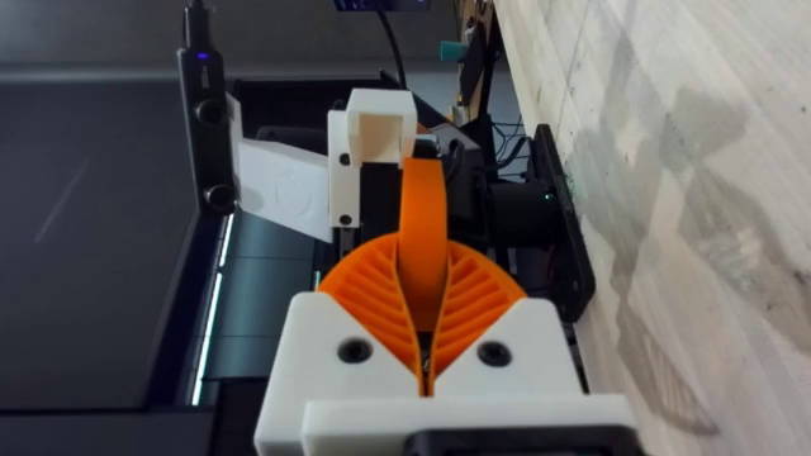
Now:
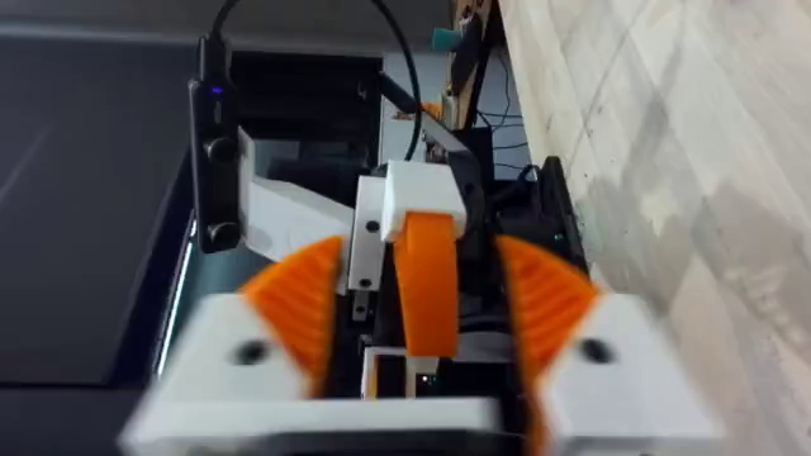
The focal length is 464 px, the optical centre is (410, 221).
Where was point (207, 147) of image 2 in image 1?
[196, 110]
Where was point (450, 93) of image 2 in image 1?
[461, 103]
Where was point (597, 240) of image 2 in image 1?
[584, 190]
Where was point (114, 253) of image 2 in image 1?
[145, 280]
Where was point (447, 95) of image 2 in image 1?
[458, 106]
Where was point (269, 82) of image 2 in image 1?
[287, 109]
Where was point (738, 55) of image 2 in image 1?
out of view
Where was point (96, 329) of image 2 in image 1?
[130, 354]
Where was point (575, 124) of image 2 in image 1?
[560, 87]
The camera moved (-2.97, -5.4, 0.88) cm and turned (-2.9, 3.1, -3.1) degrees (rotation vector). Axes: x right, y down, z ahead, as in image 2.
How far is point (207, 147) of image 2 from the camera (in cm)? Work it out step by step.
Match in image 1: (196, 110)
Lens distortion: small
Without the rotation = (196, 110) rotated by (2.9, -3.1, 3.1) degrees = (169, 69)
Shift in y = 69 - 147 = -78 px
Pixels from centre = 69 - 221 = -152 px
Depth = (focal length * move down - pixels from centre * move ahead) / shift = (464 * (-5.4) - (-152) * 0.88) / (-78) = (-2505.6 - (-133.76)) / (-78) = -2371.84 / (-78) = 30.4 cm
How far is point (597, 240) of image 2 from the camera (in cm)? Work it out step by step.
Match in image 1: (584, 190)
Lens distortion: small
Without the rotation = (584, 190) rotated by (2.9, -3.1, 3.1) degrees = (559, 176)
Shift in y = 176 - 240 = -64 px
Pixels from centre = 176 - 221 = -45 px
Depth = (focal length * move down - pixels from centre * move ahead) / shift = (464 * (-5.4) - (-45) * 0.88) / (-64) = (-2505.6 - (-39.6)) / (-64) = -2466 / (-64) = 38.5 cm
